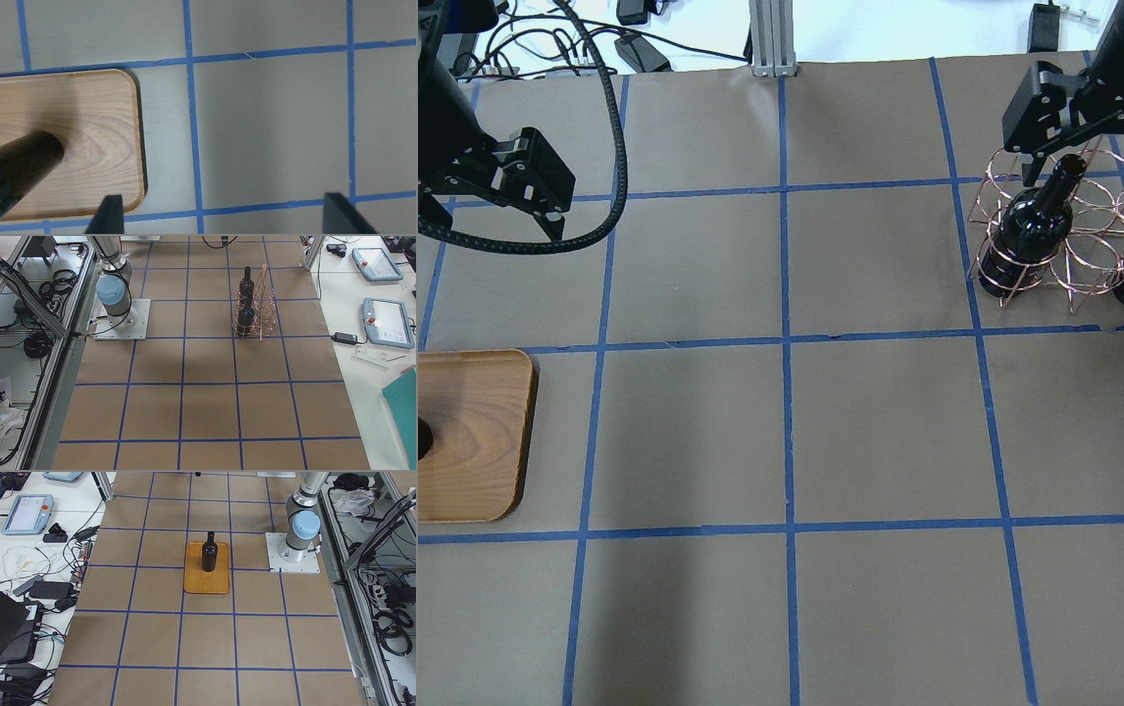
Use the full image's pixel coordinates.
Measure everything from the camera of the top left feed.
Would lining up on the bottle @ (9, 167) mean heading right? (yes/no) No.
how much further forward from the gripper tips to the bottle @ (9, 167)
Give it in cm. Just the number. 19.0
